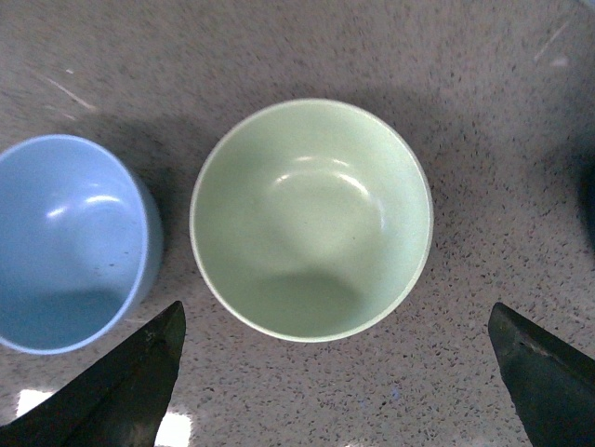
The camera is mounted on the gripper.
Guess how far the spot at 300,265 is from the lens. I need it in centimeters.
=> 25.3 cm.
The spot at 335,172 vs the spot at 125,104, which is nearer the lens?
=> The spot at 335,172.
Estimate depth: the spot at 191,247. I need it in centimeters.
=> 26.5 cm.
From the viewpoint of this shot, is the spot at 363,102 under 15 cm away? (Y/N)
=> N.
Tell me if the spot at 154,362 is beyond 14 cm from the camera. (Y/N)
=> N.
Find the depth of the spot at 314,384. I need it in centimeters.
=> 24.6 cm.
